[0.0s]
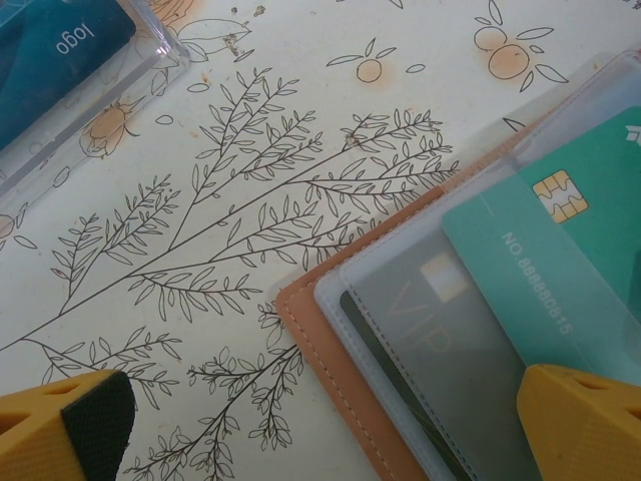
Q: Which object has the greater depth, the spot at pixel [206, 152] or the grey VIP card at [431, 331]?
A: The spot at pixel [206, 152]
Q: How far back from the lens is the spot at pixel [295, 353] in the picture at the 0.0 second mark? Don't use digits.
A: Four inches
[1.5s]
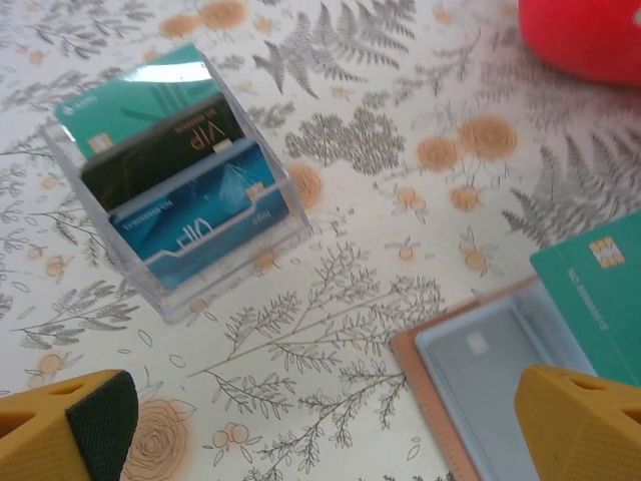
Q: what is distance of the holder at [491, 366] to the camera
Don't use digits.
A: Eight inches
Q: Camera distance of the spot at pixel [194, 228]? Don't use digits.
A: Nine inches
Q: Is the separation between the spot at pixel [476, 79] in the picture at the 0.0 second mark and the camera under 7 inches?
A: Yes
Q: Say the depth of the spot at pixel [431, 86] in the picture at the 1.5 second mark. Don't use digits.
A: Twelve inches
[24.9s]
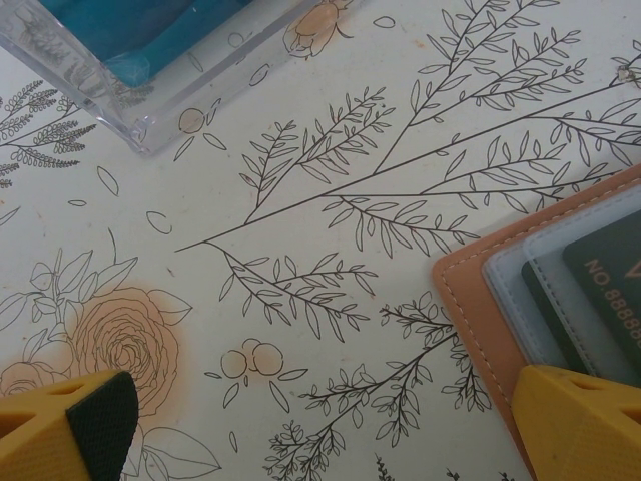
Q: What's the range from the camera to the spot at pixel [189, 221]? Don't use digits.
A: Five inches
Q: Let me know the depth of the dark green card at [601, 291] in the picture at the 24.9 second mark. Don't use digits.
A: Three inches
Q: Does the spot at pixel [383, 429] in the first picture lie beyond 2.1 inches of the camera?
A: Yes
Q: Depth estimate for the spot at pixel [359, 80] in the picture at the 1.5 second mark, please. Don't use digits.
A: Twelve inches
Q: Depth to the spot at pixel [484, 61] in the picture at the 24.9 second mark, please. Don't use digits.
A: Four inches
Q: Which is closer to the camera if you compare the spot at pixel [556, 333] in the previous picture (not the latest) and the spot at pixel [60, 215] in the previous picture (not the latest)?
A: The spot at pixel [556, 333] in the previous picture (not the latest)
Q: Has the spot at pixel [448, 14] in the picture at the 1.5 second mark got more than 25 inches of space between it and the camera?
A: No
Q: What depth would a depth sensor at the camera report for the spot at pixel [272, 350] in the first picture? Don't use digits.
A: Four inches
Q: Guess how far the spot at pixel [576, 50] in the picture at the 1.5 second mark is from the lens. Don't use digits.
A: Ten inches
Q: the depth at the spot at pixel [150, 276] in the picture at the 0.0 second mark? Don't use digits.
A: Five inches
